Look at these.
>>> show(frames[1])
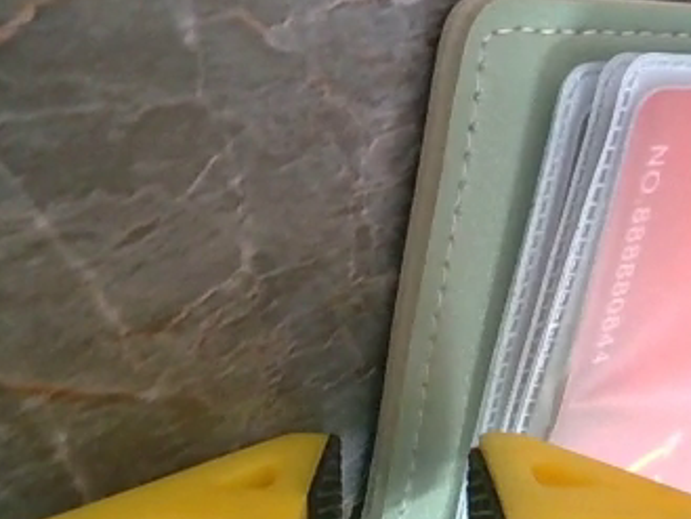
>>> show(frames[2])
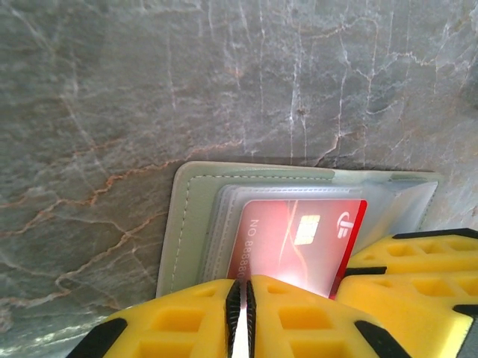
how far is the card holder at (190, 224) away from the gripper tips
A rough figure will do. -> around 3 cm
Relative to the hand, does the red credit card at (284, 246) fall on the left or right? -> right
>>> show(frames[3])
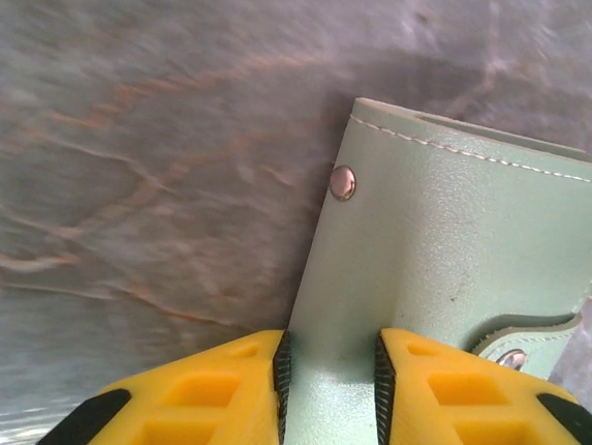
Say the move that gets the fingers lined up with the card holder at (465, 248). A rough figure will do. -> right: 3 cm, then up: 3 cm
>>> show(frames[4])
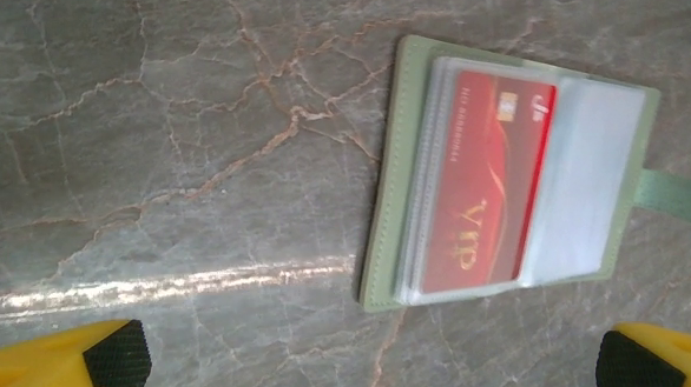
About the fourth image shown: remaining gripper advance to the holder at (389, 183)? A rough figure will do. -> around 8 cm
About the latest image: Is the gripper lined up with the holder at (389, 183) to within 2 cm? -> yes
